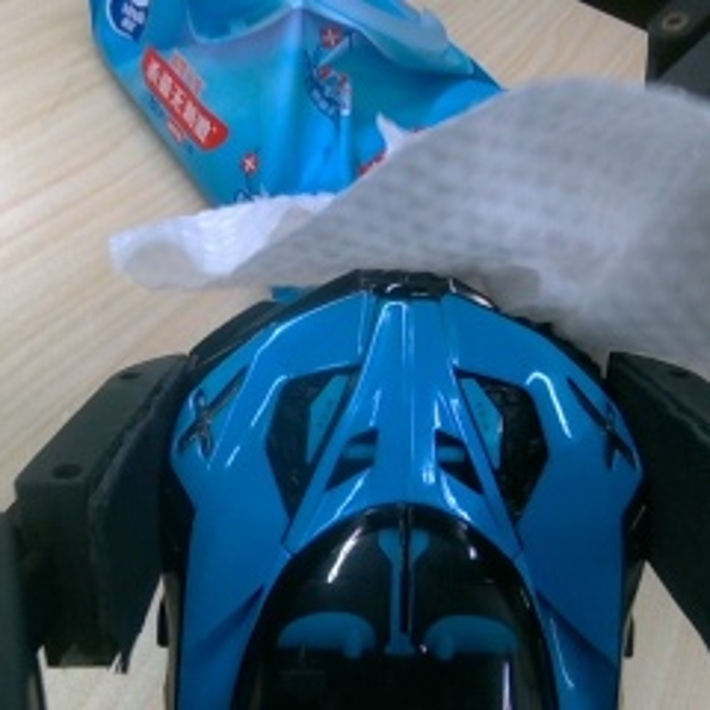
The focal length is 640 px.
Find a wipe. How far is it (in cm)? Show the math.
Location: (628, 211)
Endpoints: (537, 317), (575, 80)
Span in pixels = √((575 − 537)² + (317 − 80)²) = 240 px
Real span ≈ 3.0 cm
Distance from the camera = focal length × real span / span in pixels = 640 × 3.0 / 240 = 8.0 cm
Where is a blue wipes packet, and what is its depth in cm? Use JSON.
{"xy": [261, 81], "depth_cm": 20.9}
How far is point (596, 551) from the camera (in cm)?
7.6
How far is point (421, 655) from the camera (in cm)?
6.9
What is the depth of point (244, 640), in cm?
7.3
